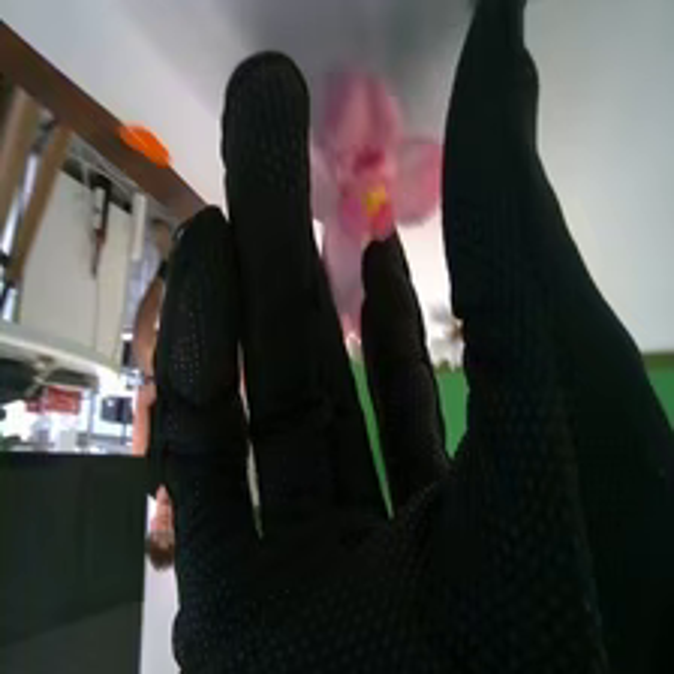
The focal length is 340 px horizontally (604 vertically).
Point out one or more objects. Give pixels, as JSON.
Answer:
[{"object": "pink blossom", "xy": [404, 182]}]

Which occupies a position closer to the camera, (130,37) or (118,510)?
(130,37)

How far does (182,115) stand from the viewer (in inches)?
5.16

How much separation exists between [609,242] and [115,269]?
2.19 metres

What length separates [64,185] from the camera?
1.65 m

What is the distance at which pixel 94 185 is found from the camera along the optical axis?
1764mm

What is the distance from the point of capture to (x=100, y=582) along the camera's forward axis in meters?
0.58

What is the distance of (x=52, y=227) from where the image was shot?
1.61 m

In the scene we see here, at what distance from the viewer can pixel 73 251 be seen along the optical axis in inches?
66.48

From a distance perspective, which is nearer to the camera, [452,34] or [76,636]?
[452,34]

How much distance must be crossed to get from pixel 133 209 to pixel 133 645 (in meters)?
1.71

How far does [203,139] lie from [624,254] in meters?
0.22

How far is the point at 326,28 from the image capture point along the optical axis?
10.0 cm

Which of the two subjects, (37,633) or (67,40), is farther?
(37,633)

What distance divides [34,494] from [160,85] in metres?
0.61

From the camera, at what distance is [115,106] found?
0.13 meters

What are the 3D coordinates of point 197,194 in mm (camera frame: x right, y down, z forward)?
(-72, -40, 171)

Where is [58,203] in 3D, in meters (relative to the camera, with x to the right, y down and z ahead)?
(-1.360, -0.358, 1.627)
